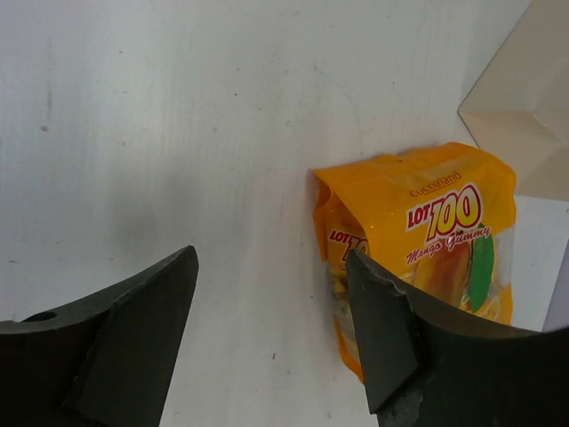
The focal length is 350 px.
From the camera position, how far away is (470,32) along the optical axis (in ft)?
0.914

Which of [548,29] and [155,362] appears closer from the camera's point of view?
[155,362]

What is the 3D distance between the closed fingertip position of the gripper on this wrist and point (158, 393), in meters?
0.066

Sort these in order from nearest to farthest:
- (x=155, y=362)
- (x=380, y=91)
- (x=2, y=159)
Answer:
(x=155, y=362), (x=2, y=159), (x=380, y=91)

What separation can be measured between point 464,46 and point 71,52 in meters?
0.279

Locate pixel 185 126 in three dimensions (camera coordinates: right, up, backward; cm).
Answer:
(-5.5, 5.1, -19.2)

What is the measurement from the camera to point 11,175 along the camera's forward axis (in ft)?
0.526

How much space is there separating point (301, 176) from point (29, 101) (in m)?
0.151

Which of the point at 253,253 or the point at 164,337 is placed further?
the point at 253,253

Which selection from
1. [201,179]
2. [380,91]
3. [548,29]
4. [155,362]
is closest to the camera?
[155,362]

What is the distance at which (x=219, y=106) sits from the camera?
0.198 meters

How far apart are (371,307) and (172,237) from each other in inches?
5.25

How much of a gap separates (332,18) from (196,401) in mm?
266

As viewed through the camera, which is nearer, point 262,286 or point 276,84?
point 276,84

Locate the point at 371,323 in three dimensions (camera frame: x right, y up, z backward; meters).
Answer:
(0.026, -0.032, -0.106)

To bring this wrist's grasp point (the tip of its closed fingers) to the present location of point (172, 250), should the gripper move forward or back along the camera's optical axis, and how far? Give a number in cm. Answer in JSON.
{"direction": "forward", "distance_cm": 5.4}

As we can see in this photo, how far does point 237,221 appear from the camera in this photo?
21.9 cm

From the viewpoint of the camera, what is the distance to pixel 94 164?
0.175 m

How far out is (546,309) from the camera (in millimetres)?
445

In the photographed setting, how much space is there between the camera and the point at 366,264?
0.398 feet

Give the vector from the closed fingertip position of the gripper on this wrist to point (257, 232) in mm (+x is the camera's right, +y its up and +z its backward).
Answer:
(-11, 8, -77)

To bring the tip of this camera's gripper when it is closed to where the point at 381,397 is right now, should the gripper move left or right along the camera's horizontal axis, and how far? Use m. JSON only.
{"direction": "right", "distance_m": 0.033}

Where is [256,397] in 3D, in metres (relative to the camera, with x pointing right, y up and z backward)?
(-0.021, -0.131, -0.255)

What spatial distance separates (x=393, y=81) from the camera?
25.3 centimetres

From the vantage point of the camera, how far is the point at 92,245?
183mm

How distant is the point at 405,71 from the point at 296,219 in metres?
0.137

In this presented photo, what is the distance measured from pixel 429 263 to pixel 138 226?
18.0 cm
